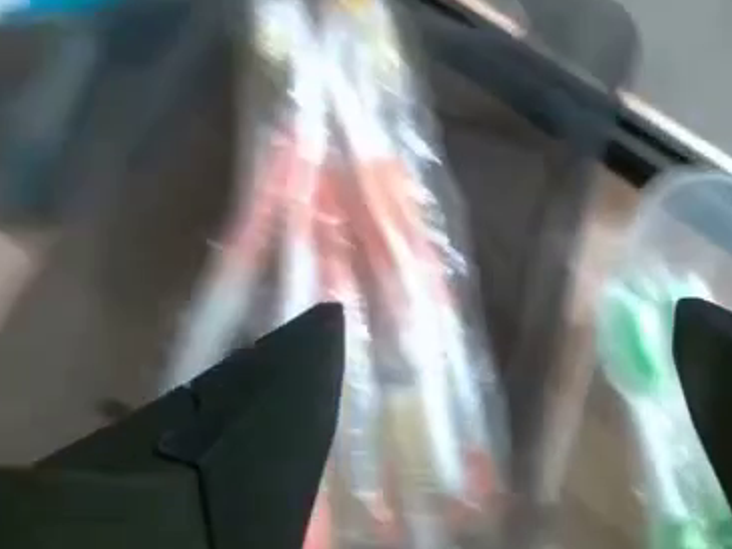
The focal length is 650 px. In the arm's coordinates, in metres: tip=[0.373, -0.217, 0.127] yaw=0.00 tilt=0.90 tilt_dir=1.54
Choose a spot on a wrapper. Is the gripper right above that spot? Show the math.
Wrapper: pixel (341, 233)
Spot straight below the gripper: (484, 431)
Gap right in the image ~ -0.044 m
Gap up in the image ~ 0.056 m
Image right, in the arm's axes = (cos(yaw), sin(yaw)) = (cos(0.00), sin(0.00)) = (1.000, 0.000)
Image up, in the arm's axes = (-sin(yaw), cos(yaw)) = (0.000, 1.000)
Move = gap right * image right + gap up * image up = -0.044 * (1.000, 0.000) + 0.056 * (0.000, 1.000) = (-0.044, 0.056) m
New position = tip + move = (0.373, -0.217) + (-0.044, 0.056) = (0.329, -0.161) m
Distance to move = sqrt((-0.044)**2 + 0.056**2) = 0.071 m
Lined up (within 0.02 m)? 0.071 >= 0.02, so no
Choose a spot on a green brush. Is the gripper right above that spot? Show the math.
Green brush: pixel (694, 535)
Spot straight below the gripper: (484, 431)
Gap right in the image ~ 0.066 m
Gap up in the image ~ -0.023 m
Image right, in the arm's axes = (cos(yaw), sin(yaw)) = (cos(0.00), sin(0.00)) = (1.000, 0.000)
Image up, in the arm's axes = (-sin(yaw), cos(yaw)) = (0.000, 1.000)
Move = gap right * image right + gap up * image up = 0.066 * (1.000, 0.000) + (-0.023) * (0.000, 1.000) = (0.066, -0.023) m
New position = tip + move = (0.373, -0.217) + (0.066, -0.023) = (0.439, -0.240) m
Distance to move = sqrt(0.066**2 + (-0.023)**2) = 0.070 m
Lined up (within 0.02 m)? 0.070 >= 0.02, so no
